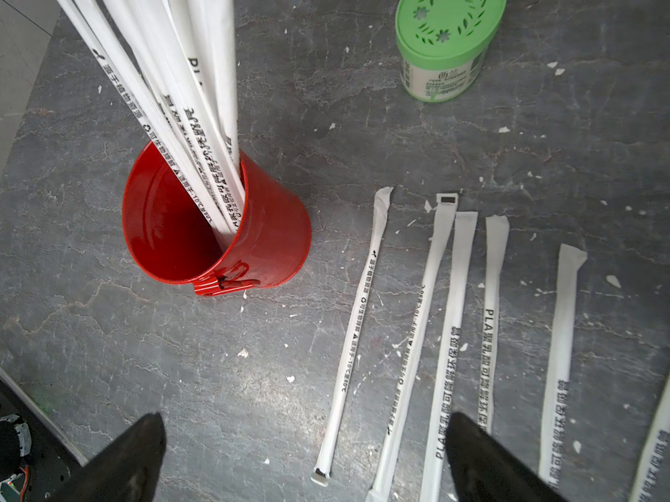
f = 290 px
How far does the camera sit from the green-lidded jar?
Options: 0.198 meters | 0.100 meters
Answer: 0.198 meters
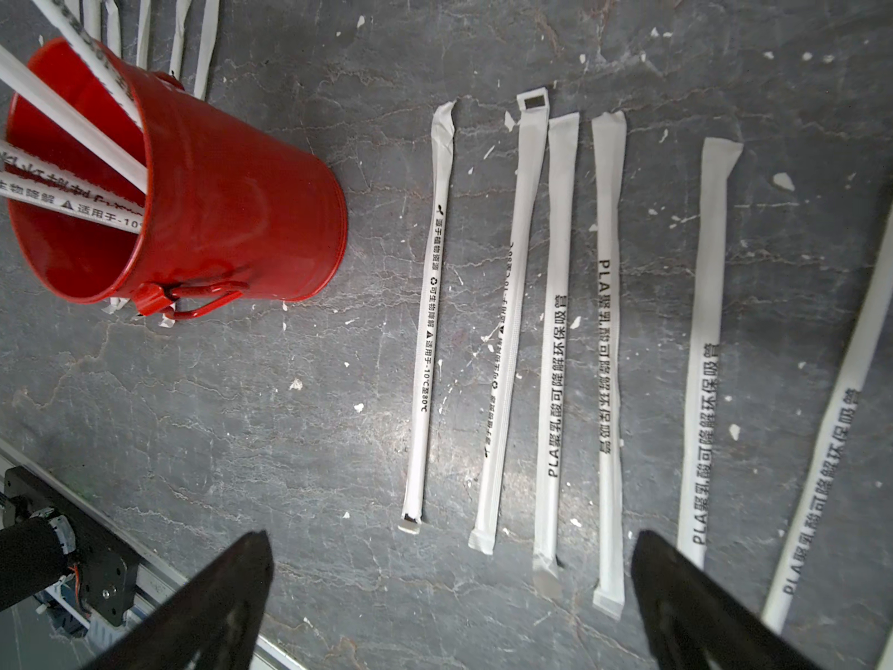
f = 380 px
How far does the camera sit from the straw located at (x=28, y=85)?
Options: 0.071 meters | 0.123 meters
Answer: 0.123 meters
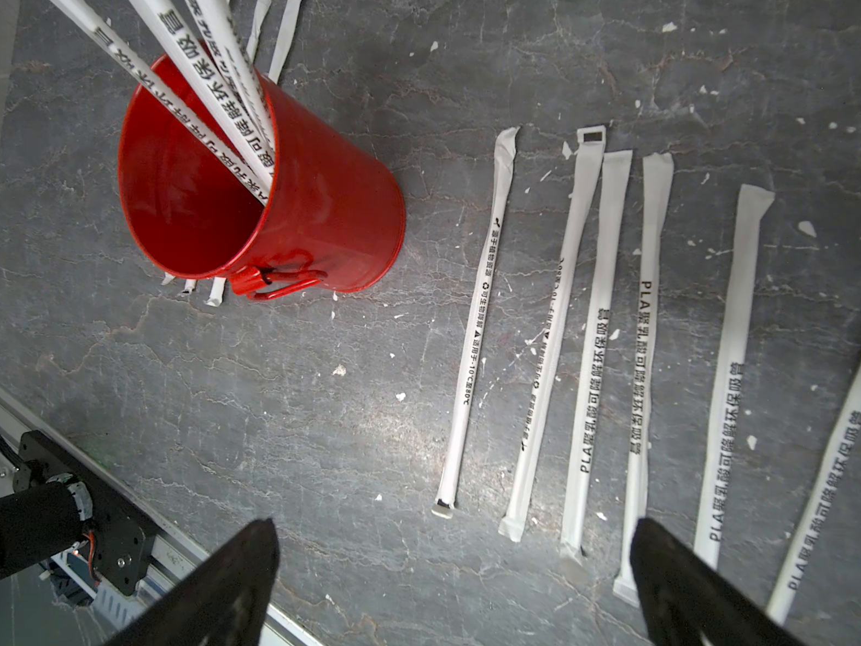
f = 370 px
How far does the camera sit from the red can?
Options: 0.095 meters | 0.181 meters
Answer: 0.181 meters
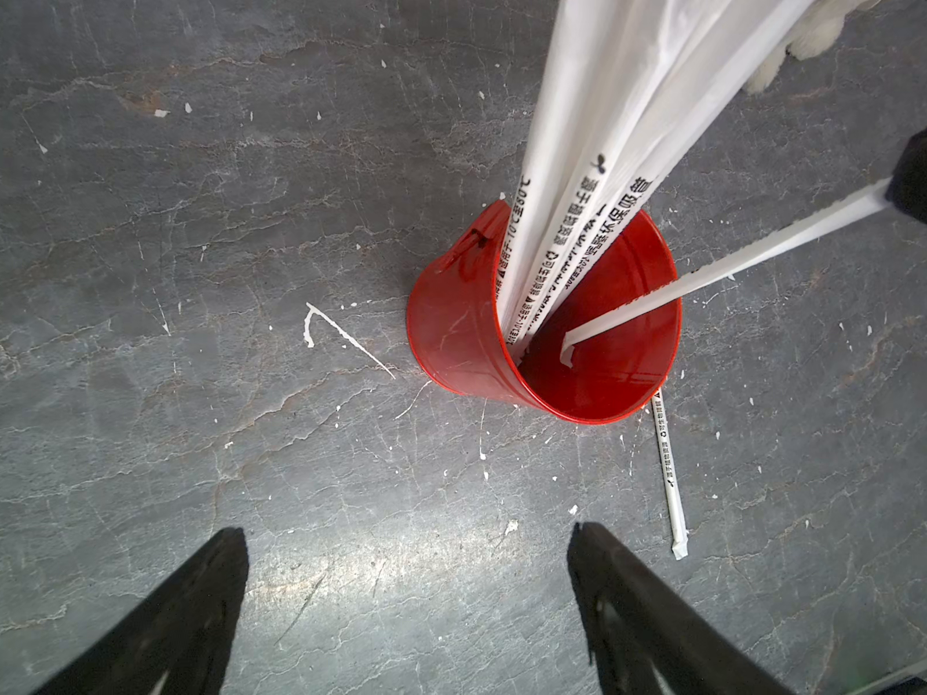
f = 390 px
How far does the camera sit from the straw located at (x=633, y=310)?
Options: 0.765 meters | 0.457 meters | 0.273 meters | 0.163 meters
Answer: 0.163 meters
